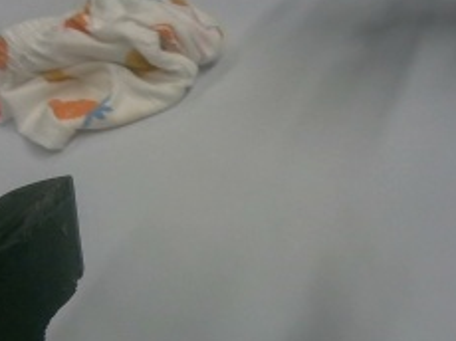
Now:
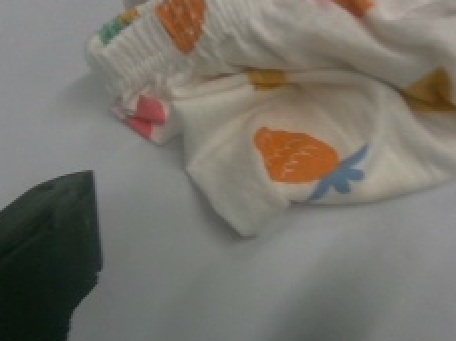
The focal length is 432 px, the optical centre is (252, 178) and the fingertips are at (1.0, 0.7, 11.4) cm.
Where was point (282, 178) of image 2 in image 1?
[65, 117]
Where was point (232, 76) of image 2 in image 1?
[34, 78]
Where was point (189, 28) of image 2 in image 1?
[1, 57]
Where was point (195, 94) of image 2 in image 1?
[13, 90]
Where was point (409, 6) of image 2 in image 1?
[109, 22]
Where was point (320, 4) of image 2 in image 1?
[64, 30]
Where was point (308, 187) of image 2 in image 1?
[80, 119]
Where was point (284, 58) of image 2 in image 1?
[55, 60]
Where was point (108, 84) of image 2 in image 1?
out of view
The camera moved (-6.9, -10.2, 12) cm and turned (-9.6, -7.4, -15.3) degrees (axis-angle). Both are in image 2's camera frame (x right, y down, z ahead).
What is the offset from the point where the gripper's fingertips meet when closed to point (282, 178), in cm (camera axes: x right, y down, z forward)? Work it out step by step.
In image 1: (65, 117)
Lens distortion: small
Corrected for the turn = (65, 117) rotated by (9.6, 7.4, 15.3) degrees = (153, 5)
Disparity in y = 5 − 178 = -173 px
Pixels from centre = 5 − 178 = -173 px
Depth = (focal length × move down − pixels from centre × move ahead) / disparity = (432 × (-10.2) − (-173) × 12) / (-173) = (-4406.4 − (-2076)) / (-173) = -2330.4 / (-173) = 13.5 cm
Right of the camera = (x − centre x) × depth / focal length = (282 − 252) × 13.5 / 432 = 0.9 cm
Down from the camera = (y − centre y) × depth / focal length = (178 − 178) × 13.5 / 432 = 0.0 cm
From the fingertips = (right, down, depth) − fingertips = (0.9, 0.0, 13.5) − (1.0, 0.7, 11.4) = (-0.1, -0.7, 2.1) cm
Is that point where the fingertips would close? no
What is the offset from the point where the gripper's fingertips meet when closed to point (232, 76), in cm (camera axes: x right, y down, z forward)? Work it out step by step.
In image 1: (34, 78)
Lens distortion: small
Corrected for the turn = (34, 78) rotated by (9.6, 7.4, 15.3) degrees = (132, -43)
Disparity in y = -43 − 76 = -119 px
Pixels from centre = -43 − 178 = -221 px
Depth = (focal length × move down − pixels from centre × move ahead) / disparity = (432 × (-10.2) − (-221) × 12) / (-119) = (-4406.4 − (-2652)) / (-119) = -1754.4 / (-119) = 14.7 cm
Right of the camera = (x − centre x) × depth / focal length = (232 − 252) × 14.7 / 432 = -0.7 cm
Down from the camera = (y − centre y) × depth / focal length = (76 − 178) × 14.7 / 432 = -3.5 cm
From the fingertips = (right, down, depth) − fingertips = (-0.7, -3.5, 14.7) − (1.0, 0.7, 11.4) = (-1.7, -4.2, 3.3) cm
Is that point where the fingertips would close? no
